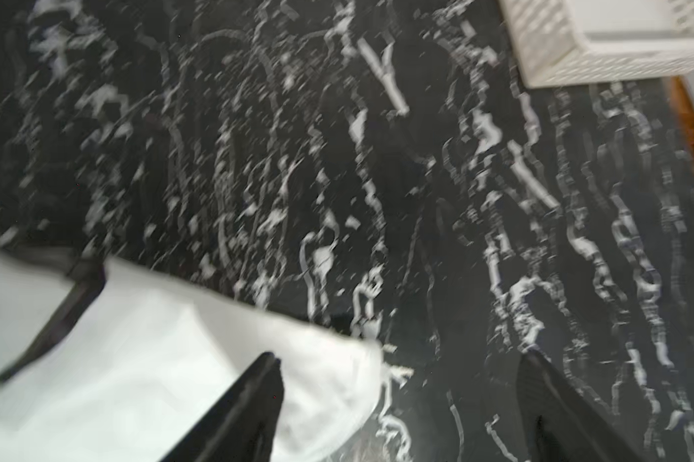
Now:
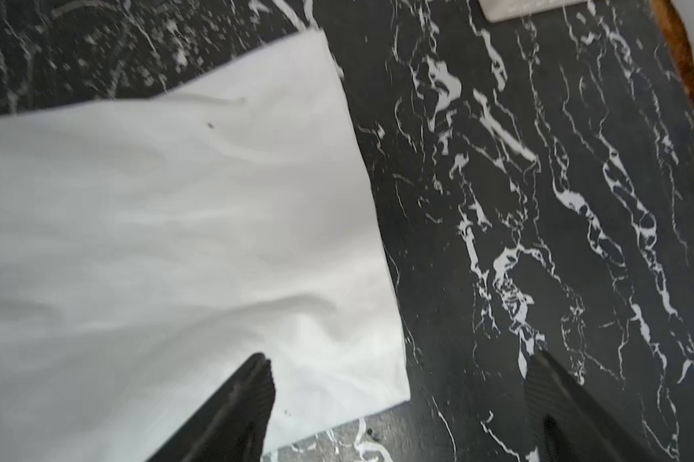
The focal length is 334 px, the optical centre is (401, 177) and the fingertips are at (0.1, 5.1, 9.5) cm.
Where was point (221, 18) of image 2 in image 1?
[321, 57]
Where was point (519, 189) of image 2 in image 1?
[540, 229]
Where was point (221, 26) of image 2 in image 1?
[319, 63]
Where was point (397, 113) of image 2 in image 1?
[445, 149]
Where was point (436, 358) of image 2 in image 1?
[455, 360]
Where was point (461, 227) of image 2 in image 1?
[486, 252]
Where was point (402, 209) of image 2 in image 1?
[440, 229]
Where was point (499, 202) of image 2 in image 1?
[521, 237]
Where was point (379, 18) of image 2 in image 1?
[439, 73]
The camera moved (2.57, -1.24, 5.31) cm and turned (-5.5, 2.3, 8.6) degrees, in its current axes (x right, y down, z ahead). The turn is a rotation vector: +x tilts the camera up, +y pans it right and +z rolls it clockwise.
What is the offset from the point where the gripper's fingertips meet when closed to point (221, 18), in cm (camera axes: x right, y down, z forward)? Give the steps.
Match in image 1: (321, 57)
Lens distortion: small
With the camera's turn undone = (321, 57) rotated by (5.5, -2.3, -8.6) degrees = (283, 33)
Parallax in x = 283 - 221 = 62 px
Pixels from centre = 283 - 401 = -118 px
Depth = (focal length * move right - pixels from centre * move ahead) / parallax = (334 * 2.57 - (-118) * 5.31) / 62 = (858.38 - (-626.58)) / 62 = 1484.96 / 62 = 24.0 cm
Right of the camera: about -13.0 cm
Down from the camera: about -10.6 cm
From the fingertips = (right, down, depth) - fingertips = (-13.0, -10.6, 24.0) - (0.1, 5.1, 9.5) = (-13.1, -15.7, 14.5) cm
Between the fingers? no
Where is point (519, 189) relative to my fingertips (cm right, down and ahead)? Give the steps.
Match in image 1: (540, 229)
Lens distortion: small, but non-square pixels can throw off triangulation
Depth: about 27.0 cm
Right of the camera = (x - centre x) * depth / focal length = (519 - 401) * 27.0 / 334 = 9.5 cm
Down from the camera = (y - centre y) * depth / focal length = (189 - 177) * 27.0 / 334 = 1.0 cm
From the fingertips = (right, down, depth) - fingertips = (9.5, 1.0, 27.0) - (0.1, 5.1, 9.5) = (9.4, -4.1, 17.5) cm
Between the fingers? no
